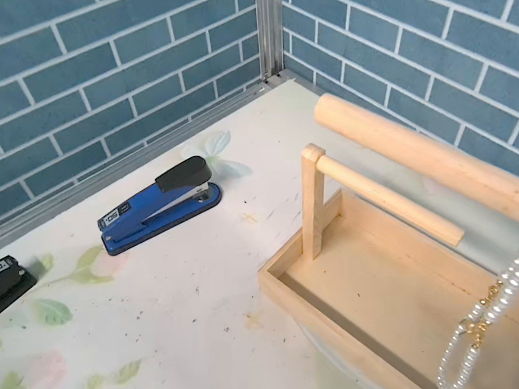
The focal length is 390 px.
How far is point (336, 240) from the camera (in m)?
0.48
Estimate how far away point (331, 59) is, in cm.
65.7
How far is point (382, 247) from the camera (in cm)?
47.4
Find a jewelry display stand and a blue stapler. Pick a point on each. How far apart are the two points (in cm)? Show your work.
Jewelry display stand: at (365, 276), depth ≈ 45.1 cm
Blue stapler: at (182, 193), depth ≈ 49.4 cm
Difference in the image plane ≈ 23.8 cm
Depth difference = 49.4 - 45.1 = 4.3 cm
Straight-line distance = √(difference in the image plane² + depth difference²) = √(23.8² + 4.3²) = 24.2 cm
